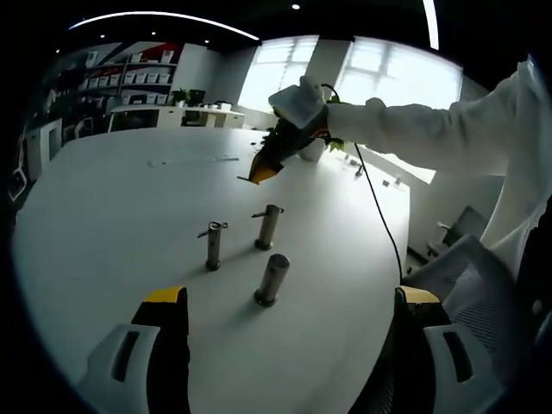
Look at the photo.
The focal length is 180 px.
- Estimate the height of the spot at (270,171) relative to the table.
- 0.082 meters
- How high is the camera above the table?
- 0.180 meters
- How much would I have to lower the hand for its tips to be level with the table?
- 0.078 meters
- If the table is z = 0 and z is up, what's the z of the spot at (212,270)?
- 0.000 meters
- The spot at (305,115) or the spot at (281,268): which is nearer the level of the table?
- The spot at (281,268)
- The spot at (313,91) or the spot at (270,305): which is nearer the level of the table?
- The spot at (270,305)
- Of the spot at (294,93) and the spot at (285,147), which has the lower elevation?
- The spot at (285,147)
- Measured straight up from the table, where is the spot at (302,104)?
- 0.202 meters
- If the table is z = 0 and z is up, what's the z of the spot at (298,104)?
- 0.200 meters
